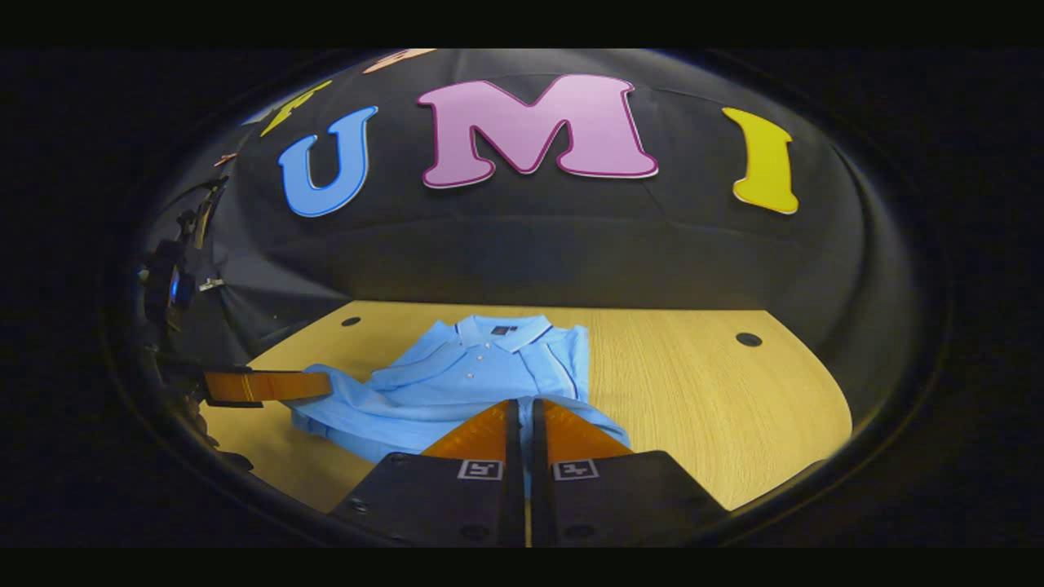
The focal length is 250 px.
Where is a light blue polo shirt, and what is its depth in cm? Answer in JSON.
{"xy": [484, 361], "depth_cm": 37.5}
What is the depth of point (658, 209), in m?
0.33
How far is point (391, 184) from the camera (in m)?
0.35
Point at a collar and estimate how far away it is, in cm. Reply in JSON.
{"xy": [534, 324], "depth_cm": 46.2}
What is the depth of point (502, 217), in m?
0.40
